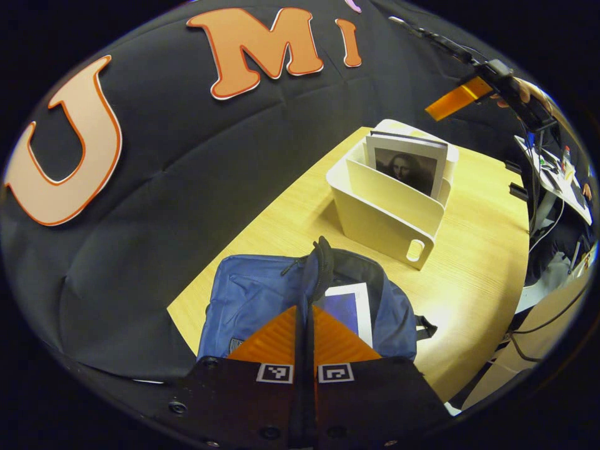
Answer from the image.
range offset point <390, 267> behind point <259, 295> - 66 millimetres.
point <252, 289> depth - 348 millimetres.
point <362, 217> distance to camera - 383 millimetres.
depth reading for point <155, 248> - 367 millimetres.
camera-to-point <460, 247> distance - 372 millimetres.
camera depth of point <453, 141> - 912 millimetres.
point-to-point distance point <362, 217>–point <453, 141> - 1195 millimetres.
